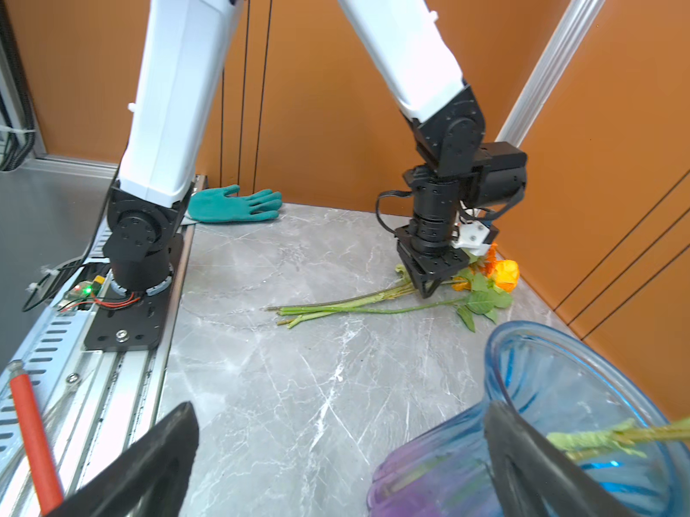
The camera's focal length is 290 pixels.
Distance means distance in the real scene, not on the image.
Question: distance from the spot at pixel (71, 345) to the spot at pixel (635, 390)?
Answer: roughly 48.0cm

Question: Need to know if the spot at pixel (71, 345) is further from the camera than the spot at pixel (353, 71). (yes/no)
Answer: no

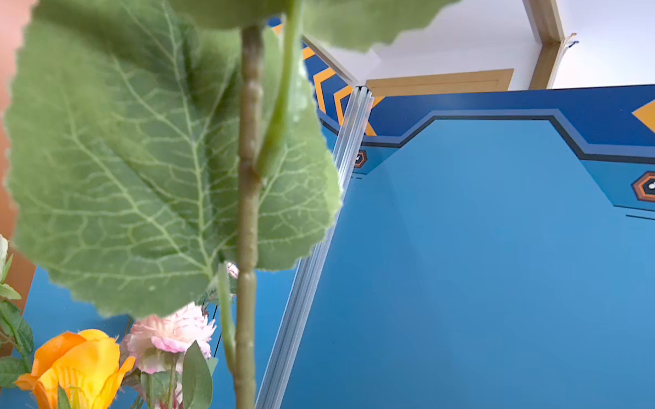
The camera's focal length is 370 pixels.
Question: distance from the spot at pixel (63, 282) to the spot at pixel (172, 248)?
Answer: roughly 2.5cm

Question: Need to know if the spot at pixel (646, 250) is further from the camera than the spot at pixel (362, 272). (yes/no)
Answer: no

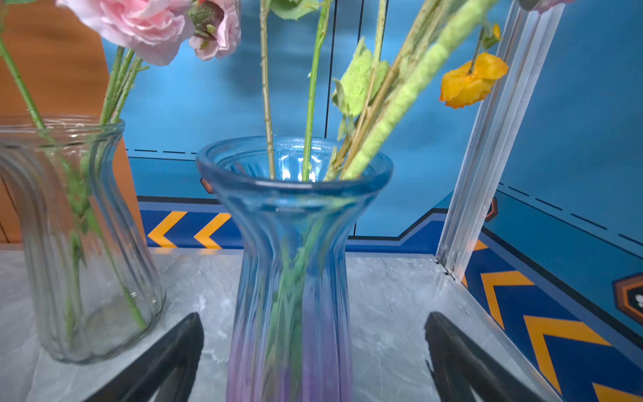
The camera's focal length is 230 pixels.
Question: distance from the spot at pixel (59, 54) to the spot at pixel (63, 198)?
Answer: roughly 27.9cm

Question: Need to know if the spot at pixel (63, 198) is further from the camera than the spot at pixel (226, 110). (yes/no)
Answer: no

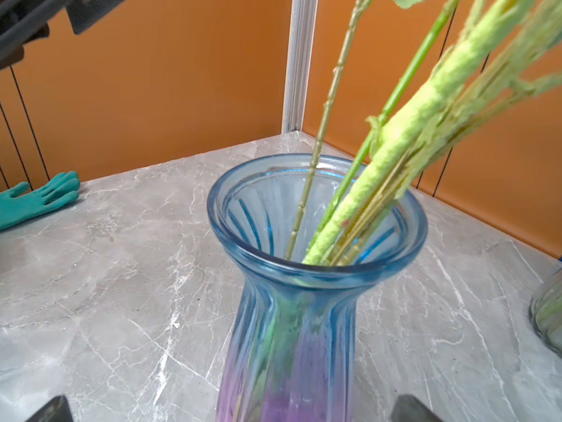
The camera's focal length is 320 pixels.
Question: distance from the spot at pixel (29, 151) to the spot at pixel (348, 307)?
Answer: roughly 68.4cm

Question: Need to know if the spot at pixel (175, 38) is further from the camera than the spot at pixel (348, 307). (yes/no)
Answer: yes

